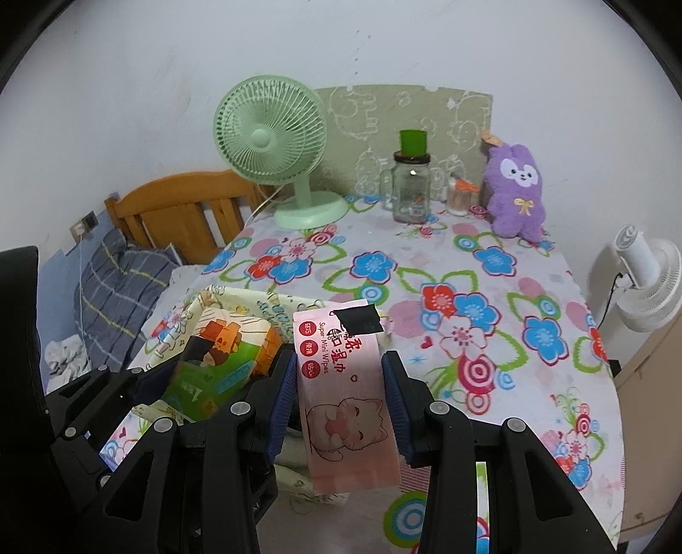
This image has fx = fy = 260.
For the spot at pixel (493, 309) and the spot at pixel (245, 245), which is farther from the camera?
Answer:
the spot at pixel (245, 245)
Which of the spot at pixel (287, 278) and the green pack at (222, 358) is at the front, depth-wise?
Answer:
the green pack at (222, 358)
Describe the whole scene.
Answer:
A black gripper with blue finger pads holds a pink pack with a cartoon animal on it, above a table with a bright floral cover. A fabric-lined basket with a green and orange package sits nearby, and a green fan, a glass jar and a plush toy stand at the back of the table. A wooden headboard is on the left and a white fan is on the right.
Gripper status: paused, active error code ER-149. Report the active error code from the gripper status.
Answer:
The active error code is ER-149.
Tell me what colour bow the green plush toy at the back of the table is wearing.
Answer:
The plush is purple; its bow is yellow.
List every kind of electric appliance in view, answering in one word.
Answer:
Fans
